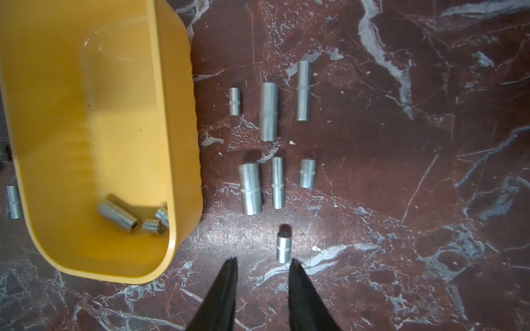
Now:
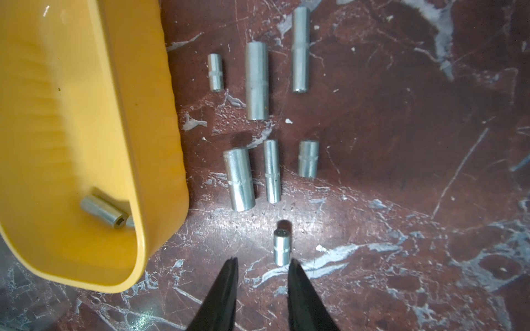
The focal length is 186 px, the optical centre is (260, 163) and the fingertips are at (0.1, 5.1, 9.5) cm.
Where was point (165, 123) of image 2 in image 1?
[190, 140]
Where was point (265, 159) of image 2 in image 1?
[273, 172]
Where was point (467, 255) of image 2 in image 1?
[428, 252]
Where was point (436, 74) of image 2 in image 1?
[400, 115]
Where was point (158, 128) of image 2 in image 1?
[187, 144]
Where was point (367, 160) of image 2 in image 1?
[353, 175]
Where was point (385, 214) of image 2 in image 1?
[367, 219]
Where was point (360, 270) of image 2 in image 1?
[348, 267]
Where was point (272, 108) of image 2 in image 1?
[279, 132]
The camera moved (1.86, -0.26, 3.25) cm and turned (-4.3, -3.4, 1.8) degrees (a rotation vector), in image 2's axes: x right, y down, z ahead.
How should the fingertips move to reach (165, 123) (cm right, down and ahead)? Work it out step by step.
Match in image 1: (190, 140)
Lens distortion: small
With the camera's turn undone = (190, 140) rotated by (4.3, 3.4, -1.8) degrees = (201, 128)
Shift in x = 201 - 165 = 36 px
Pixels from centre = 201 - 260 = -59 px
Depth = (focal length * move right - pixels from centre * move ahead) / shift = (186 * 1.86 - (-59) * 3.25) / 36 = (345.96 - (-191.75)) / 36 = 537.71 / 36 = 14.9 cm
Right of the camera: about -7.6 cm
Down from the camera: about -3.0 cm
Offset = (right, down, depth) - fingertips = (-7.6, -3.0, 14.9) - (0.1, 5.1, 9.5) = (-7.7, -8.1, 5.4) cm
Would the fingertips close on that exact spot? no
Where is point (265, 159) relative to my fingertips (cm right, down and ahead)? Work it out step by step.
Match in image 1: (273, 172)
Lens distortion: small
With the camera's turn undone = (273, 172) rotated by (4.3, 3.4, -1.8) degrees = (284, 157)
Shift in x = 284 - 265 = 19 px
Pixels from centre = 284 - 260 = 24 px
Depth = (focal length * move right - pixels from centre * move ahead) / shift = (186 * 1.86 - 24 * 3.25) / 19 = (345.96 - 78) / 19 = 267.96 / 19 = 14.1 cm
Right of the camera = (x - centre x) * depth / focal length = (265 - 260) * 14.1 / 186 = 0.4 cm
Down from the camera = (y - centre y) * depth / focal length = (159 - 163) * 14.1 / 186 = -0.3 cm
Offset = (right, down, depth) - fingertips = (0.4, -0.3, 14.1) - (0.1, 5.1, 9.5) = (0.3, -5.4, 4.6) cm
Would the fingertips close on that exact spot? no
